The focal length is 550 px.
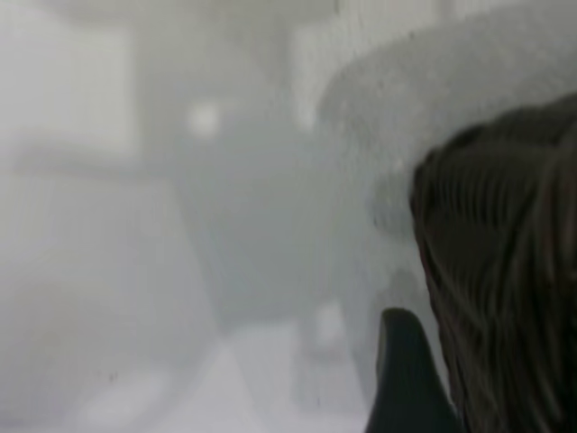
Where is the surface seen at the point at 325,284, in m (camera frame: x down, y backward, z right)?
(0.023, -0.203, 0.011)

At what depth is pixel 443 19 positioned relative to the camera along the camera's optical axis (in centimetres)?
18.9

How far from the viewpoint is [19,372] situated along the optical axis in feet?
0.603

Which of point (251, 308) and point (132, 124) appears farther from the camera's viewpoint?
point (251, 308)

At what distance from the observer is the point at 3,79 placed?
16.2 centimetres

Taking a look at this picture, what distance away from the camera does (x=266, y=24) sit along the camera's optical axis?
0.577ft

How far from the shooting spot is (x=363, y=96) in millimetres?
189

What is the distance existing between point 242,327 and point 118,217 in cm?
5.9

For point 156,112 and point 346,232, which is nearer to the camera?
point 156,112

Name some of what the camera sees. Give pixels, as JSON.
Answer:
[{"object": "woven wall", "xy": [505, 271]}]

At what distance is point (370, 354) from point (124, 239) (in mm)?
102

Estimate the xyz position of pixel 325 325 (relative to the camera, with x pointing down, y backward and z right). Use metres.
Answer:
(0.038, -0.207, 0.012)

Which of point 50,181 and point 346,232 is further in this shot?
point 346,232

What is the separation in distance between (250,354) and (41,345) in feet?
0.230

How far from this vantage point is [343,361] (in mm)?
213

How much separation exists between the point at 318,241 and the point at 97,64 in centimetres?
9.2

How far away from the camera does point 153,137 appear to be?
0.578 ft

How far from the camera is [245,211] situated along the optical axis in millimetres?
189
